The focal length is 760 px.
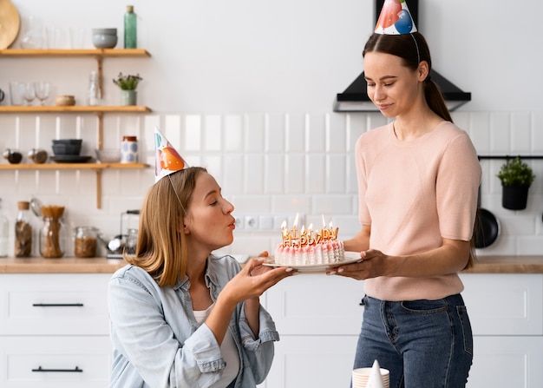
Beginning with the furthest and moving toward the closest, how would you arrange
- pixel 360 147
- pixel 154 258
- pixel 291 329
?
pixel 291 329
pixel 360 147
pixel 154 258

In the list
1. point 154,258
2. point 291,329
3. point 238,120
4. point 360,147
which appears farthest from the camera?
point 238,120

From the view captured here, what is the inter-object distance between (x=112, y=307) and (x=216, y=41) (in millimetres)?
2603

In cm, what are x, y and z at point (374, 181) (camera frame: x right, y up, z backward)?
(28, 3, -204)

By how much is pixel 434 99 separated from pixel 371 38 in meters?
0.23

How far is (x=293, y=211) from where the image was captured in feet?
13.4

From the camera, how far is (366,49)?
6.47ft

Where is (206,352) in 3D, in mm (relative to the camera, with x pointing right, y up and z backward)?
(-141, -341, -1630)

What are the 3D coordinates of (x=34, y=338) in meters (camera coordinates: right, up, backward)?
(-1.08, -0.66, -3.47)

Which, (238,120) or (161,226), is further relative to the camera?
(238,120)

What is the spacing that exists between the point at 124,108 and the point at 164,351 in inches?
96.5

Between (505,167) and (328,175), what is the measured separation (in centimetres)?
92

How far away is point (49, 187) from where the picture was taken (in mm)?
4105

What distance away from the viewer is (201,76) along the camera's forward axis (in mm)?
4078

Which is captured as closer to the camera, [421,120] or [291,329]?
[421,120]

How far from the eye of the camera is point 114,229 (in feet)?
13.4

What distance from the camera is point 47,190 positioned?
4105mm

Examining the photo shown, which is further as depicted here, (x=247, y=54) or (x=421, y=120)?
(x=247, y=54)

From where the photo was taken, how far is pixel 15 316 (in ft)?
11.4

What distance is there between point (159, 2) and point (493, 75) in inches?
72.3

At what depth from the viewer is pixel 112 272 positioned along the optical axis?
346 centimetres

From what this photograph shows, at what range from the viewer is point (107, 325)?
11.4 ft

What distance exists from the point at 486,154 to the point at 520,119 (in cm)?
26
